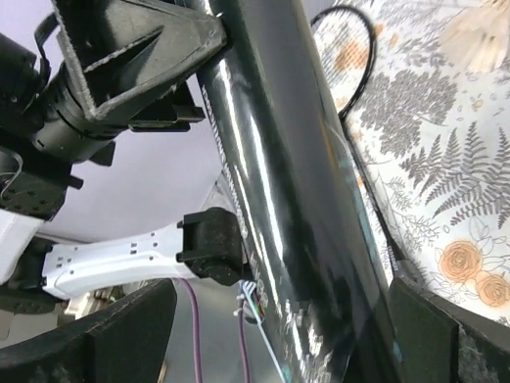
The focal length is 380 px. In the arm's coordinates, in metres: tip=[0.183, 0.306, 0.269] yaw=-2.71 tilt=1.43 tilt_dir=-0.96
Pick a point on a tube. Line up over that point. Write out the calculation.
Tube: pixel (272, 113)
Spot straight below the gripper: (341, 305)
Offset right in the image: about 0.008 m (measured parallel to the ground, though from here the point appears left of the landing spot)
Offset up in the image: about 0.079 m
Image right, in the arm's axes = (cos(yaw), sin(yaw)) = (cos(-2.71), sin(-2.71)) = (-0.908, -0.418)
Image up, in the arm's axes = (-sin(yaw), cos(yaw)) = (0.418, -0.908)
Move = offset right * image right + offset up * image up = 0.008 * (-0.908, -0.418) + 0.079 * (0.418, -0.908) = (0.026, -0.075) m
Goal = tip + move = (0.183, 0.306) + (0.026, -0.075) = (0.209, 0.231) m
Length of the move = sqrt(0.026^2 + (-0.075)^2) = 0.079 m
Lined up before moving (within 0.02 m)? 0.079 >= 0.02, so no
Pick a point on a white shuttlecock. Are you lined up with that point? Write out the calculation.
White shuttlecock: pixel (477, 38)
Spot straight below the gripper: (341, 305)
Offset right in the image: about 0.046 m
Offset up in the image: about 0.276 m
Image right, in the arm's axes = (cos(yaw), sin(yaw)) = (cos(-2.71), sin(-2.71)) = (-0.908, -0.418)
Image up, in the arm's axes = (-sin(yaw), cos(yaw)) = (0.418, -0.908)
Move = offset right * image right + offset up * image up = 0.046 * (-0.908, -0.418) + 0.276 * (0.418, -0.908) = (0.074, -0.270) m
Goal = tip + move = (0.183, 0.306) + (0.074, -0.270) = (0.257, 0.036) m
Length of the move = sqrt(0.074^2 + (-0.270)^2) = 0.280 m
Lined up (within 0.02 m)? 0.280 >= 0.02, so no
